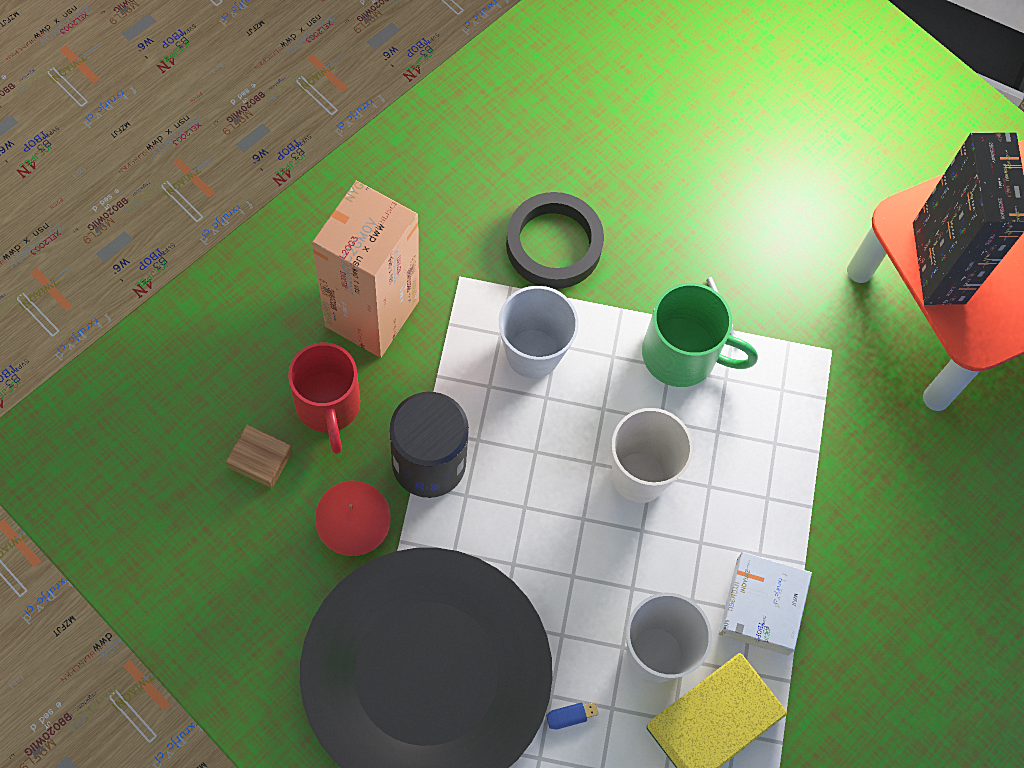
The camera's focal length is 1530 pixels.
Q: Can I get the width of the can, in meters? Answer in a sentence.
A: The span of the can from edge to edge is 0.07 metres.
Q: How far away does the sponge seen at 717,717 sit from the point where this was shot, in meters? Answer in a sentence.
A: The distance between the camera and the sponge seen at 717,717 comes out to 1.42 metres.
